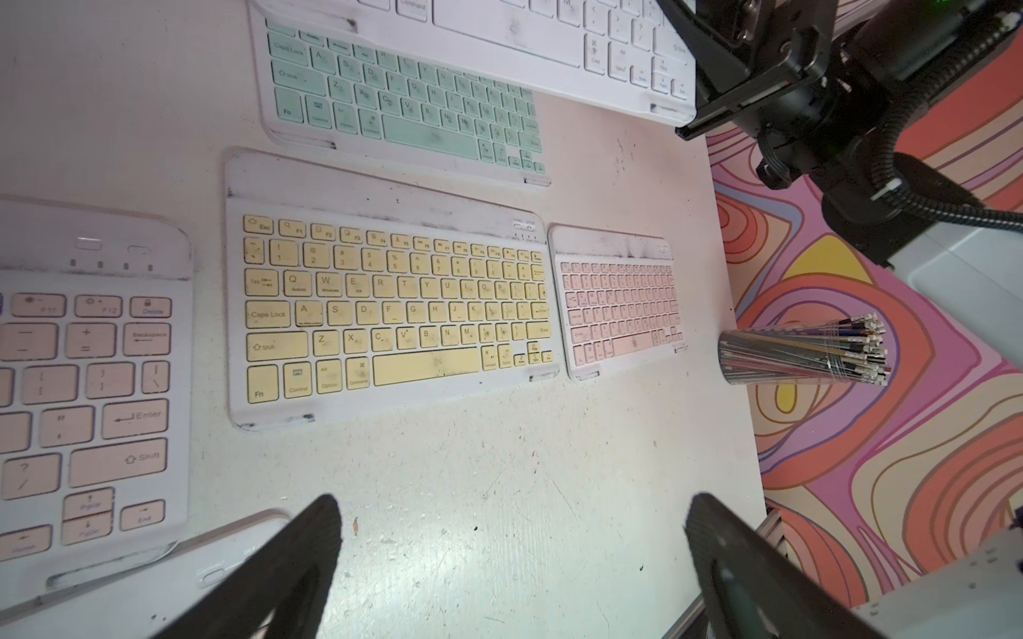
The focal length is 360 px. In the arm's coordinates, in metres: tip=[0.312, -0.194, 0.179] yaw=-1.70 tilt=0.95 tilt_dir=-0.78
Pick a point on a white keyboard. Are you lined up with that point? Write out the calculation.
White keyboard: at (94, 271)
Going straight down, the gripper lands at: (339, 453)
Error right in the image ≈ -0.114 m
Error up in the image ≈ 0.082 m
Image right, in the arm's axes = (cos(yaw), sin(yaw)) = (cos(-1.70), sin(-1.70)) = (-0.129, -0.992)
Image up, in the arm's axes = (-sin(yaw), cos(yaw)) = (0.992, -0.129)
Move = error right · image right + error up · image up = -0.114 · (-0.129, -0.992) + 0.082 · (0.992, -0.129) = (0.096, 0.103) m
New position = tip + move = (0.312, -0.194) + (0.096, 0.103) = (0.408, -0.091) m
Length of the move = √(0.096² + 0.103²) = 0.141 m
Lined up (within 0.02 m)? 0.141 ≥ 0.02, so no
